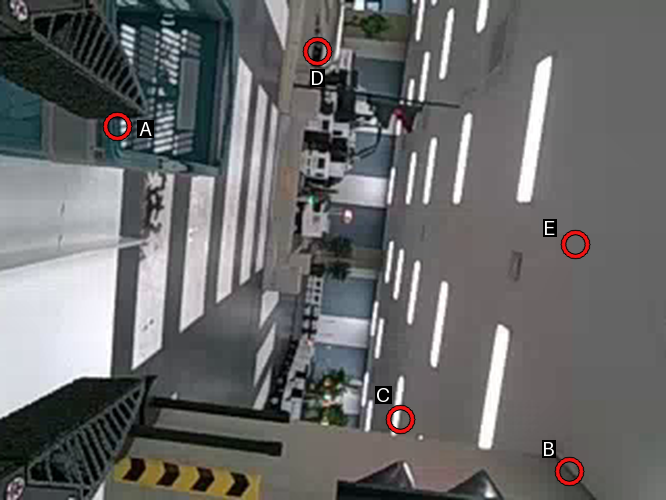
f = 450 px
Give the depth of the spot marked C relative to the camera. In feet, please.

Roughly 28.8 feet.

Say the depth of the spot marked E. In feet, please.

Roughly 10.5 feet from the viewpoint.

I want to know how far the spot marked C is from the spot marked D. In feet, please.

That's roughly 24.2 feet.

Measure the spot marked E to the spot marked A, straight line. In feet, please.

11.3 feet or so.

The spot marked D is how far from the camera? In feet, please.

Around 28.9 feet.

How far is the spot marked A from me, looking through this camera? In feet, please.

Approximately 0.9 feet.

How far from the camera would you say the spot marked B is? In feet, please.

About 9.6 feet.

